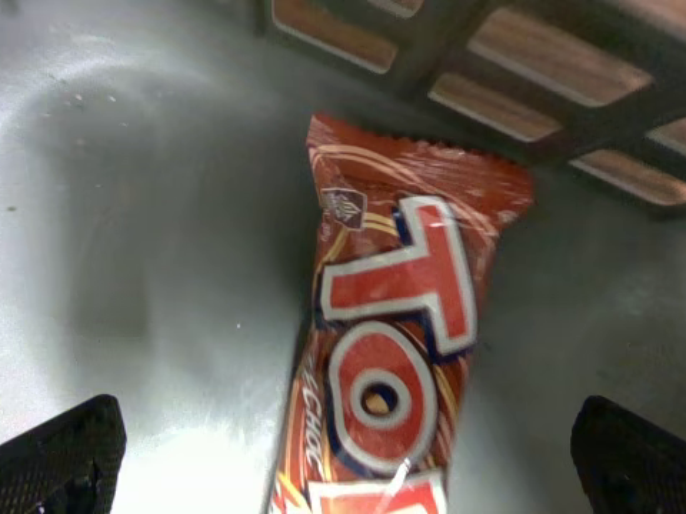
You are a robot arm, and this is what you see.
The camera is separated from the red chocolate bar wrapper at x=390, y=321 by 100 mm.
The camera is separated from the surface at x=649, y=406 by 120 mm.
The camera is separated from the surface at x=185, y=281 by 113 mm.
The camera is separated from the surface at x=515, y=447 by 119 mm.
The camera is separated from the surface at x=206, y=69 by 108 mm.
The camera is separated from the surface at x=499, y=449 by 119 mm.
